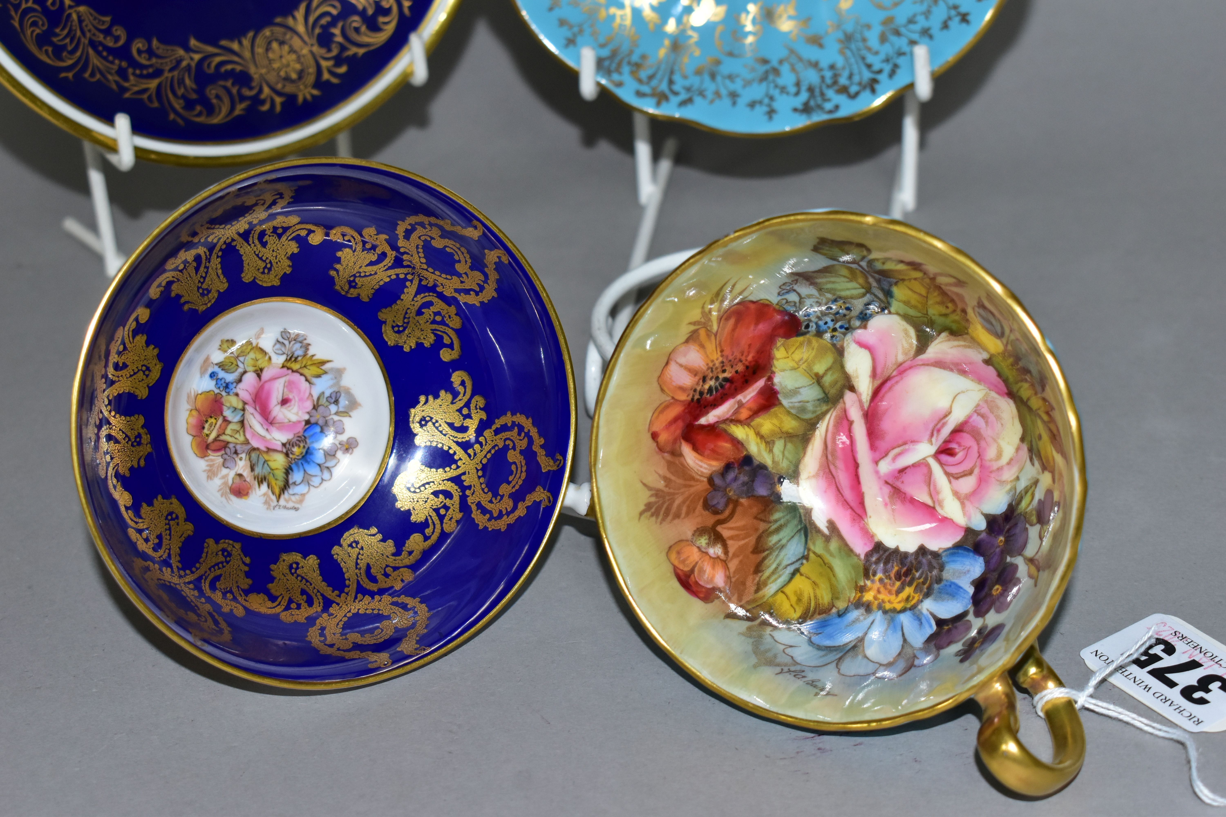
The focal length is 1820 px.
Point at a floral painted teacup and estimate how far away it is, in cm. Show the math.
Position in the image: (847, 480)
Opposite edges: (705, 250), (1034, 794)
Apparent span = √((1034 − 705)² + (794 − 250)²) = 636 px
Physical span ≈ 12.2 cm
Distance from the camera = focal length × physical span ÷ apparent span = 1820 × 12.2 ÷ 636 = 34.9 cm
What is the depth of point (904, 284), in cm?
34.4
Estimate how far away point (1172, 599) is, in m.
0.360
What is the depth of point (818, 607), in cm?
35.1
